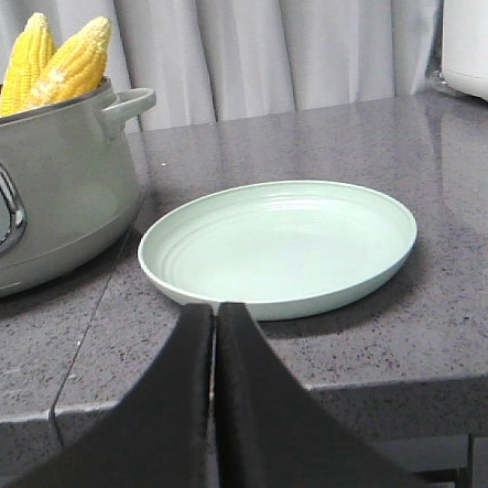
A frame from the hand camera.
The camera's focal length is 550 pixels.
> does the gripper need to shift left to line up with the green plate
Yes or no?
no
> Advance the TCP 500mm along its approach direction: would it remain short of the green plate? Yes or no?
no
